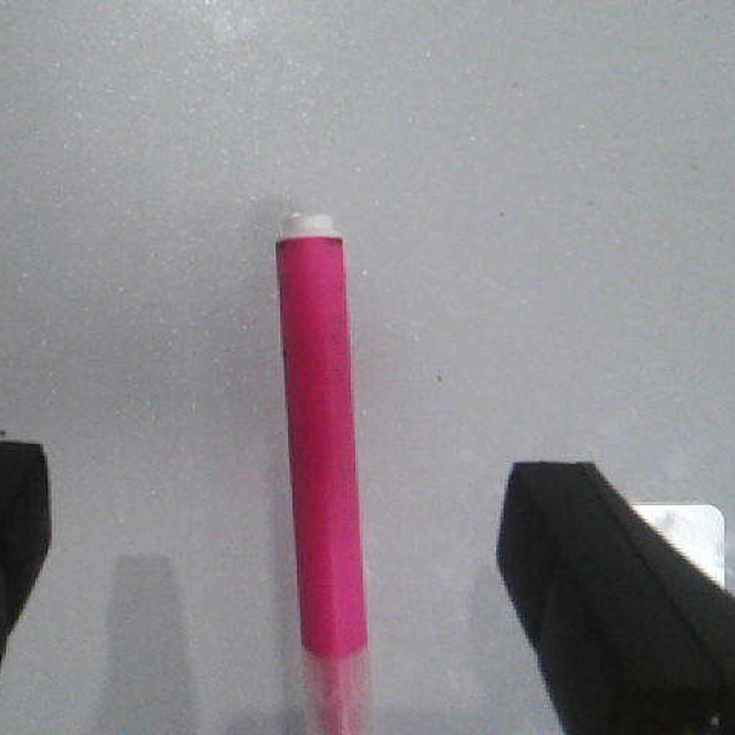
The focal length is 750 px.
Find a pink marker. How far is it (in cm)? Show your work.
Position in the image: (310, 245)
Edges: (292, 476), (355, 473)
Apparent span = sqrt((355 - 292)**2 + (476 - 473)**2) = 63 px
Actual span ~ 1.4 cm
Distance from the camera = focal length * actual span / apparent span = 750 * 1.4 / 63 = 16.7 cm
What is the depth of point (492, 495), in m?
0.179
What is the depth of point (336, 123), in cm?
18.0
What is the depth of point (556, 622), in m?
0.088
